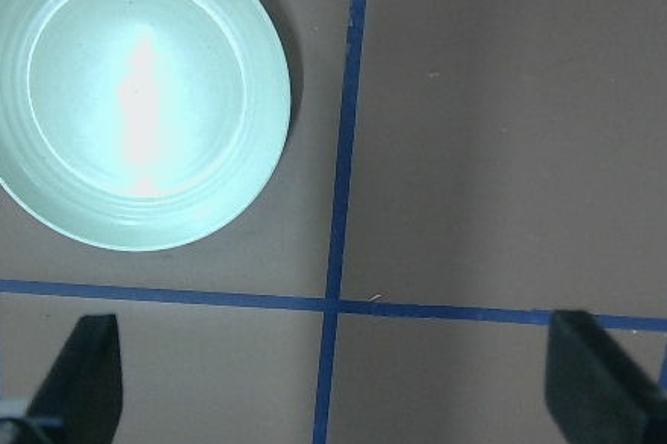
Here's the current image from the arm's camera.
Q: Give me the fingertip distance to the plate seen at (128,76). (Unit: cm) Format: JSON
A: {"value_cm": 32.0}
